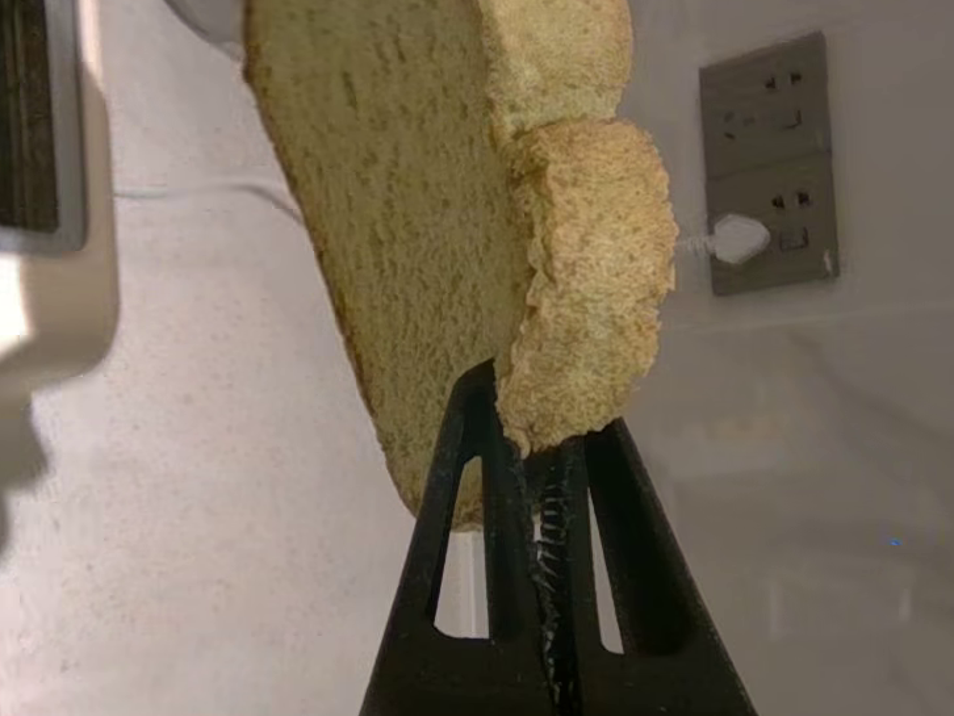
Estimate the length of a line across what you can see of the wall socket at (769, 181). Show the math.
True span ~ 16.8 cm
Endpoints: (761, 50), (776, 286)
Span in the image = sqrt((776 - 761)**2 + (286 - 50)**2) = 236 px
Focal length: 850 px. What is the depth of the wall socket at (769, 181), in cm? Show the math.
Depth = focal length * true span / span in the image = 850 * 16.8 / 236 = 60.5 cm
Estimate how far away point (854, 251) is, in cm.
55.9
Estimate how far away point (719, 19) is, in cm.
61.0
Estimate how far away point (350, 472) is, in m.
0.688
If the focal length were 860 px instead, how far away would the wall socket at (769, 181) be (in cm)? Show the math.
Depth = focal length * true span / span in the image = 860 * 16.8 / 236 = 61.2 cm
